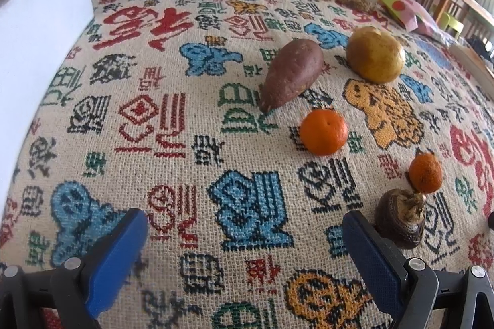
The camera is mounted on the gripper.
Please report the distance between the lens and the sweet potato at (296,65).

17.9 centimetres

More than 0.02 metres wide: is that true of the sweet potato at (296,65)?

Yes

